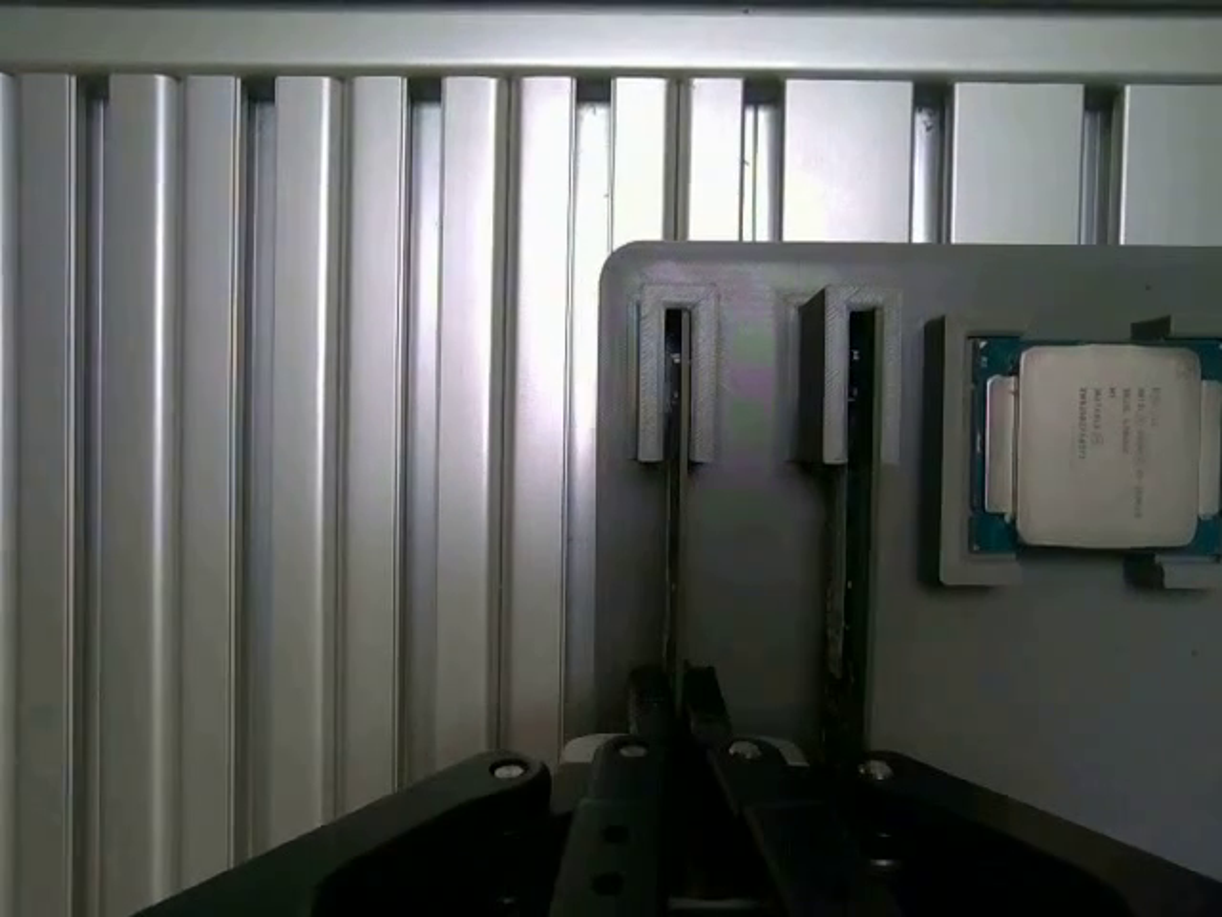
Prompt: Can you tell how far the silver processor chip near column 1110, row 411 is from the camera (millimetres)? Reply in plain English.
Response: The distance from the camera to the silver processor chip near column 1110, row 411 is 153 millimetres.

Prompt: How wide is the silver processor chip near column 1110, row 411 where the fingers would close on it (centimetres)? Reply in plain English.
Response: The estimated width of the silver processor chip near column 1110, row 411 is 3.8 centimetres.

